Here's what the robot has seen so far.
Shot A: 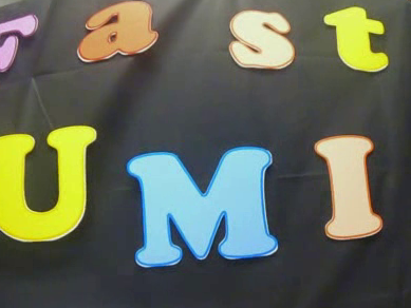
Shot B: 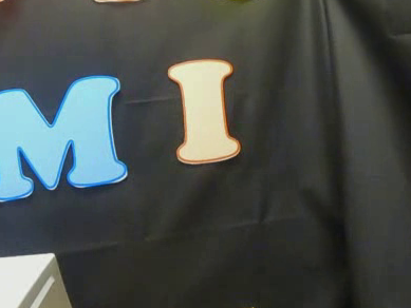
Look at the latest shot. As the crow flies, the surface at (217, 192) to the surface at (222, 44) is 439 millimeters.
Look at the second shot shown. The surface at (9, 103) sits 730 millimeters from the camera.
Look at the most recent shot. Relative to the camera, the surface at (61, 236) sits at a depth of 755 millimeters.
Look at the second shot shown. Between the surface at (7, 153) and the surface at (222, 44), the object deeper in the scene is the surface at (222, 44).
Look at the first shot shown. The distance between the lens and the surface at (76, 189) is 790 millimeters.
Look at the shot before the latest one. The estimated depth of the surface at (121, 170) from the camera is 804 millimeters.
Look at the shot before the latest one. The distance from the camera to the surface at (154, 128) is 826 millimeters.
